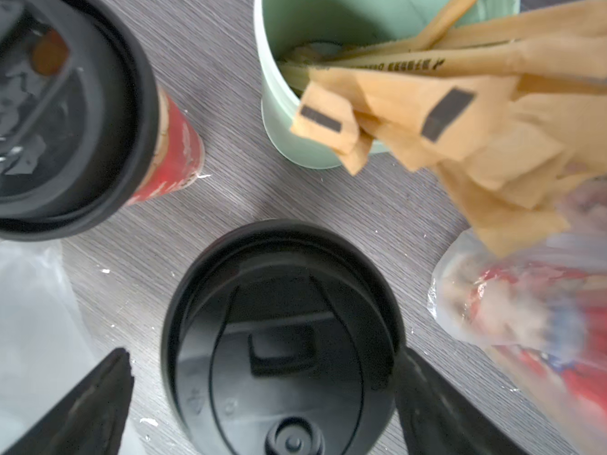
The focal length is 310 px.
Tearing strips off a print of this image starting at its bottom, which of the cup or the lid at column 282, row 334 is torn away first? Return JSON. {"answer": "the lid"}
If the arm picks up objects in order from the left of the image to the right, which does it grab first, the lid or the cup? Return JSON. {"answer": "the cup"}
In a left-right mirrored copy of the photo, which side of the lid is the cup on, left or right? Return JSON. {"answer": "right"}
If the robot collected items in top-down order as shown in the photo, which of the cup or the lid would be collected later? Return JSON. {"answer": "the lid"}
